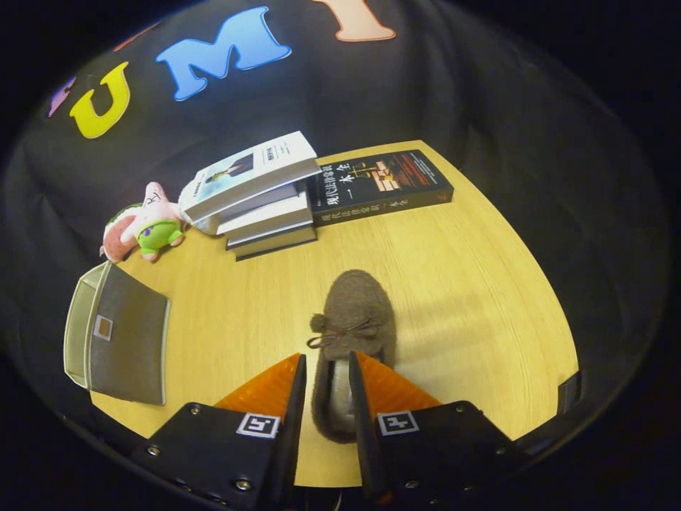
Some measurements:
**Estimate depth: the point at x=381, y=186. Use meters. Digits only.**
0.411

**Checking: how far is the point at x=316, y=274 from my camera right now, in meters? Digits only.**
0.355

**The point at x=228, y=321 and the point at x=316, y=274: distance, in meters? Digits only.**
0.169

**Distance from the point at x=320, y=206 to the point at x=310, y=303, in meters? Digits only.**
0.199

